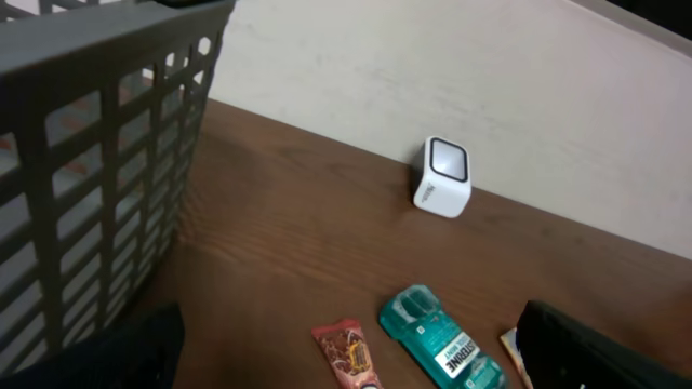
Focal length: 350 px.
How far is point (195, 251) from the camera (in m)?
0.38
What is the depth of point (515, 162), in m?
0.71
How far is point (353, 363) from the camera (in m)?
0.32
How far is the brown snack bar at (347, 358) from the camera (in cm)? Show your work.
Physical size ≈ 3.7 cm
Edges: (330, 364), (368, 351)
Size in the image = √((368 − 330)² + (364 − 351)²) = 40 px
Depth = focal length × physical size / size in the image = 350 × 3.7 / 40 = 32.4 cm
